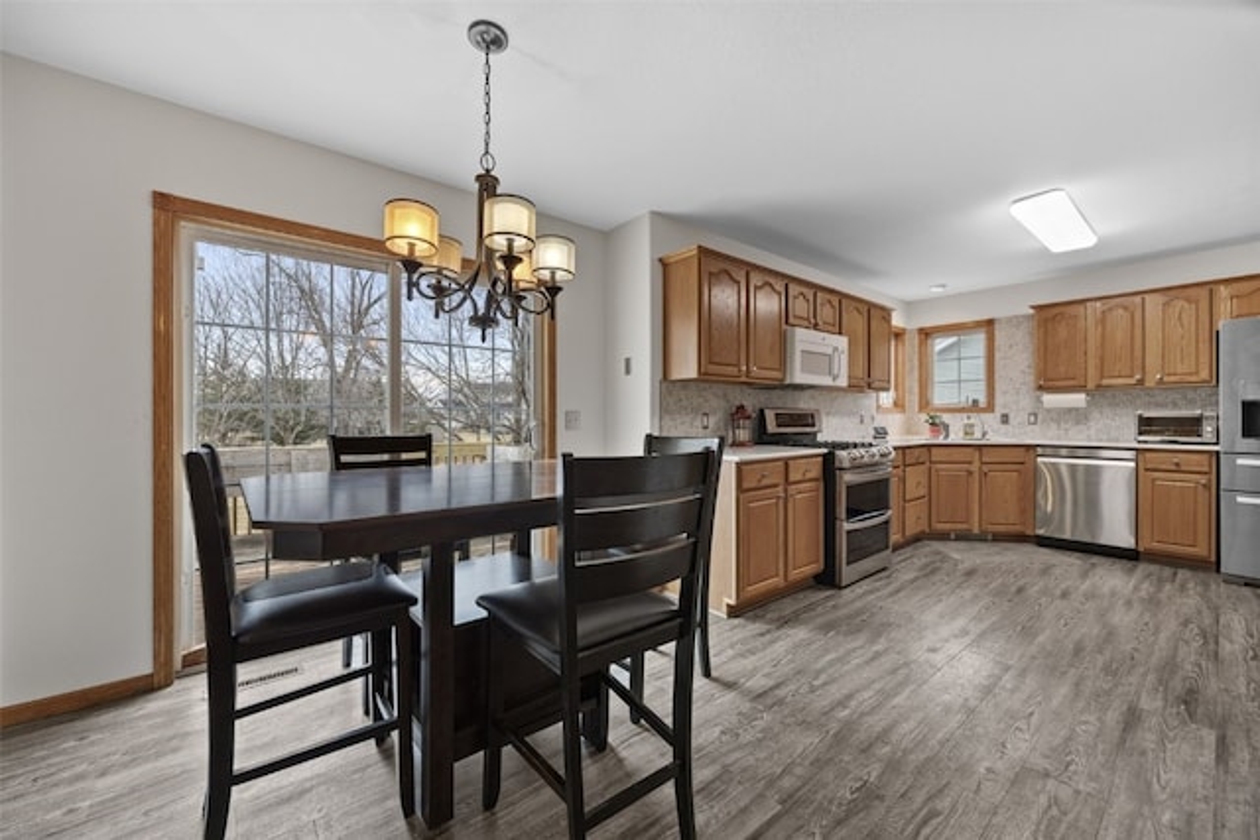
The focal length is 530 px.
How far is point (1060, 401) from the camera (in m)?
4.78
